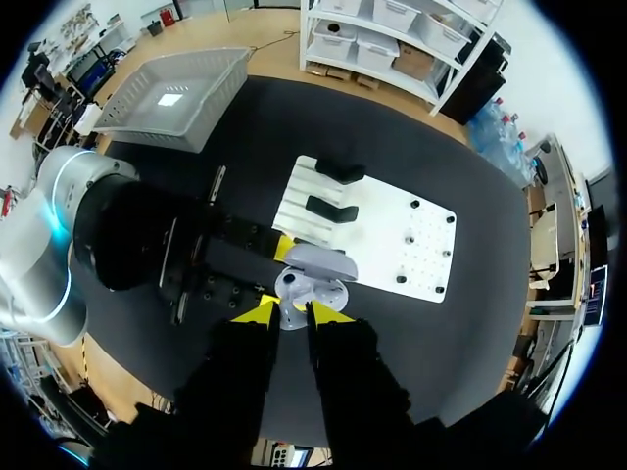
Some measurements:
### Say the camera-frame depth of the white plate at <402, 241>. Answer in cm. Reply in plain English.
From where the picture was taken, the white plate at <402, 241> is about 28.4 cm away.

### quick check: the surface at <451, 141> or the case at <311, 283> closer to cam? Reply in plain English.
Comparing the surface at <451, 141> and the case at <311, 283>, the smaller distance from the camera belongs to the case at <311, 283>.

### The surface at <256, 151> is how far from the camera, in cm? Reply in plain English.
The camera is separated from the surface at <256, 151> by 31.3 cm.

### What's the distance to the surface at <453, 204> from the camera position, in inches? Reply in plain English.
The surface at <453, 204> has a depth from the camera of 12.0 in.

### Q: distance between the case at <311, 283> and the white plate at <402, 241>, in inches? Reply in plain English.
The estimated distance from the white plate at <402, 241> to the case at <311, 283> is 8.3 in.

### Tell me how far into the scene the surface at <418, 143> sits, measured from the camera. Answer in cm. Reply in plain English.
The z-distance from the camera to the surface at <418, 143> is 32.9 cm.

